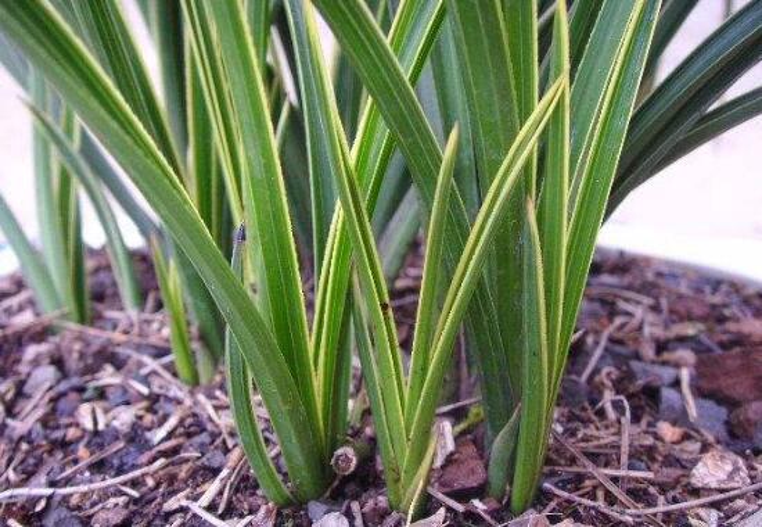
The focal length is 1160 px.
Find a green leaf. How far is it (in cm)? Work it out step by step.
Position in the image: (474, 271)
Endpoints: (402, 473), (560, 79)
Size in the image = √((560 − 402)² + (473 − 79)²) = 424 px
Physical size ≈ 10.2 cm
Distance = focal length × physical size / size in the image = 1160 × 10.2 / 424 = 27.9 cm
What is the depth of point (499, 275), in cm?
30.1
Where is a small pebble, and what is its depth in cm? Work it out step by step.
Position in the image: (719, 472)
Endpoints: (690, 472), (747, 472)
Size in the image = 747 − 690 = 57 px
Physical size ≈ 1.7 cm
Distance = focal length × physical size / size in the image = 1160 × 1.7 / 57 = 34.6 cm
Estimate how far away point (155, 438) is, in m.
0.374
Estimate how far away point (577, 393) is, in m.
0.382
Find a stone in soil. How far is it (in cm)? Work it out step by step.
Position in the image: (703, 409)
Endpoints: (660, 400), (726, 427)
Size in the image = √((726 − 660)² + (427 − 400)²) = 71 px
Physical size ≈ 2.4 cm
Distance = focal length × physical size / size in the image = 1160 × 2.4 / 71 = 39.2 cm
